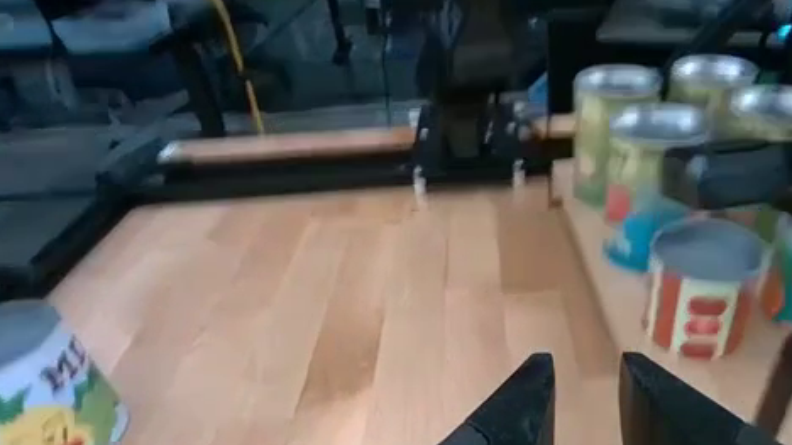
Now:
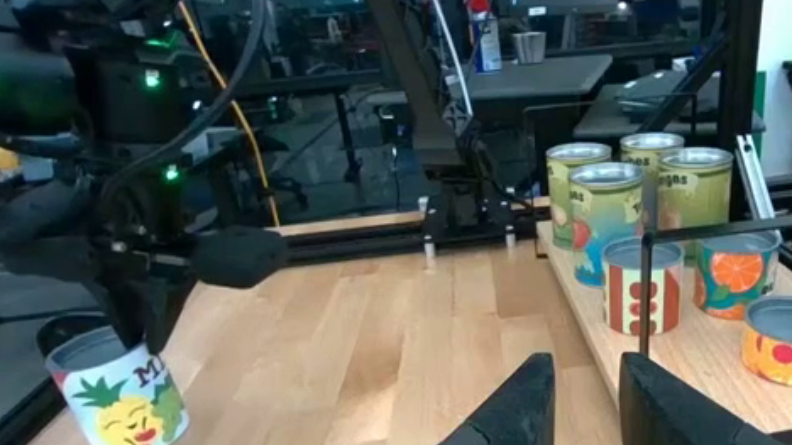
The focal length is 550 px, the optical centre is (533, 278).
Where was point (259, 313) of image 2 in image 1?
[208, 266]
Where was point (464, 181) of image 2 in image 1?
[465, 104]
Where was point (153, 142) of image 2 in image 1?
moved
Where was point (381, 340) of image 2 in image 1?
[356, 317]
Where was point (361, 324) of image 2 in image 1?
[332, 289]
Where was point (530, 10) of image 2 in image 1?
out of view
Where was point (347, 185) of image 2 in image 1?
[335, 68]
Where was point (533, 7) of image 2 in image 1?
out of view
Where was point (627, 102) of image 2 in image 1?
out of view
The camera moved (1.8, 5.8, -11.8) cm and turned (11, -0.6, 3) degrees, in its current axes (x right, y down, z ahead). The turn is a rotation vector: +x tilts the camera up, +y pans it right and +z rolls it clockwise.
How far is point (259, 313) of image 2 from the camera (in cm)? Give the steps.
In image 1: (208, 266)
Lens distortion: small
Without the rotation = (208, 266) rotated by (-11, 0.6, -3) degrees = (213, 389)
Parallax in y = 389 − 313 = 76 px
Pixels from centre = 389 − 278 = 111 px
Depth = (focal length × move down − pixels from centre × move ahead) / parallax = (550 × 5.8 − 111 × (-11.8)) / 76 = (3190 − (-1309.8)) / 76 = 4499.8 / 76 = 59.2 cm
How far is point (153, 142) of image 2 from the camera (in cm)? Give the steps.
In image 1: it moved, so can't triangulate
Estimated depth ≈ 33.5 cm
